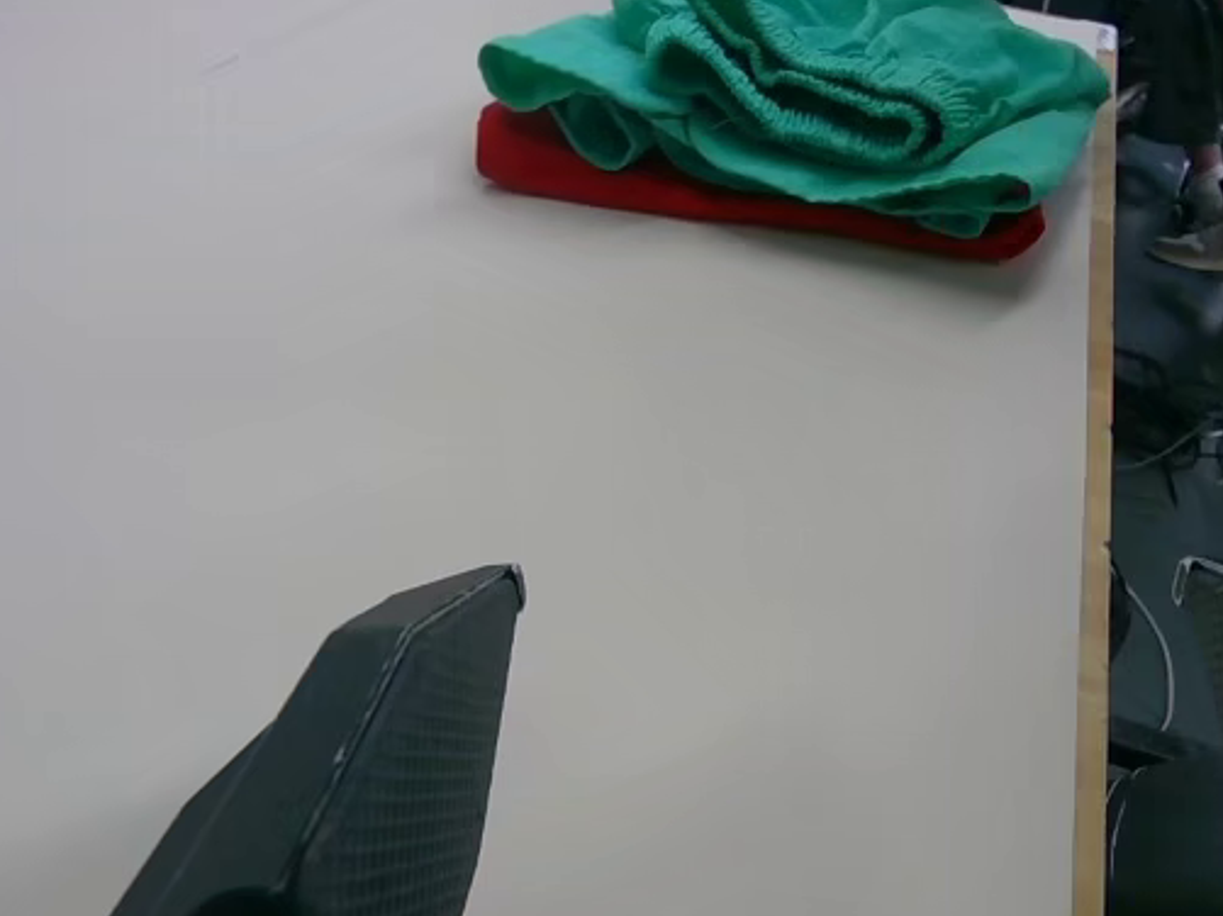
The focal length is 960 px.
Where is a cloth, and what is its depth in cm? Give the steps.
Location: (527, 157)
Opposite edges: (477, 142), (1025, 248)
Size in pixels = √((1025 - 477)² + (248 - 142)²) = 558 px
True size ≈ 20.7 cm
Distance = focal length × true size / size in pixels = 960 × 20.7 / 558 = 35.6 cm
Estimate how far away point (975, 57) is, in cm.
37.8
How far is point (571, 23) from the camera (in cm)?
36.7
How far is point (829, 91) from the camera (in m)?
0.337
